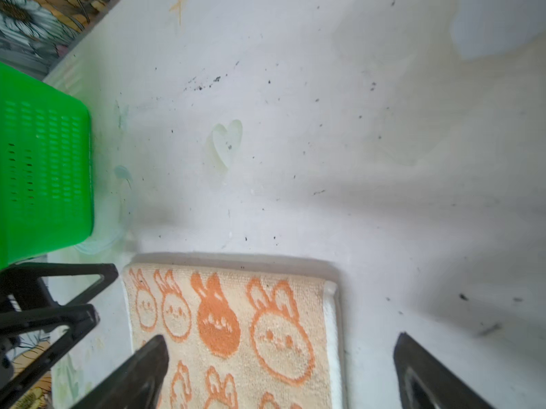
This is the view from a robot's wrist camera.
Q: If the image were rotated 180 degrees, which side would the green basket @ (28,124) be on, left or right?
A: Right
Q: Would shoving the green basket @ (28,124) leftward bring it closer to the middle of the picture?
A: No
